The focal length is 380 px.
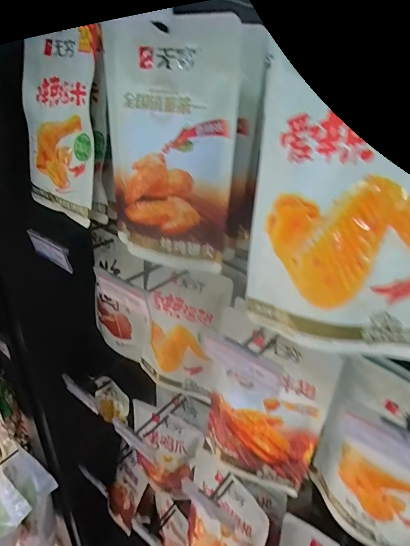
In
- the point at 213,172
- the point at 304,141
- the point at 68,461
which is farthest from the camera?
the point at 68,461

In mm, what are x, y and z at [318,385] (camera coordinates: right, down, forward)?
(143, 142, 479)

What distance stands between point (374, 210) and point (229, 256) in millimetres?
218

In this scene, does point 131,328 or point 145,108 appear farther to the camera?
point 131,328

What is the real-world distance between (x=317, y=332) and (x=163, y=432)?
1.905ft

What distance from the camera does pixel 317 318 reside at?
1.047ft

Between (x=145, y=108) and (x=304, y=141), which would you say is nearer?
(x=304, y=141)

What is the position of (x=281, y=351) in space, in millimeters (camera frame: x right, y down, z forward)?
(99, 103, 494)

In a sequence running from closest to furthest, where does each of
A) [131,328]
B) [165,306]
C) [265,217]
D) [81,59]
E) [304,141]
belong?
[304,141] < [265,217] < [81,59] < [165,306] < [131,328]

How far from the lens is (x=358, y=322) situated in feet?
1.021

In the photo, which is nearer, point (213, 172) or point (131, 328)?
point (213, 172)

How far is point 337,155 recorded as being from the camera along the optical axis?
0.934ft

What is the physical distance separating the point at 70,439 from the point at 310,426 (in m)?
0.798

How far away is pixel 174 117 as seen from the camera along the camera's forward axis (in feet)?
1.315

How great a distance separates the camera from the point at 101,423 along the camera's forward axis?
1068 millimetres

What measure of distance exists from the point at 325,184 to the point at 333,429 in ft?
1.241

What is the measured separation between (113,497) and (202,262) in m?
0.974

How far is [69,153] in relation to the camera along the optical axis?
532 mm

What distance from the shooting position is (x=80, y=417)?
1017 millimetres

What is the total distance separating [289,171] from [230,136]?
0.340 feet

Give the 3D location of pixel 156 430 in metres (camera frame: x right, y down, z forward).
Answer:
(-0.102, 0.332, 0.795)

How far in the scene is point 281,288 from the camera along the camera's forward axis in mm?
328

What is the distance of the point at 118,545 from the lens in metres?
1.150
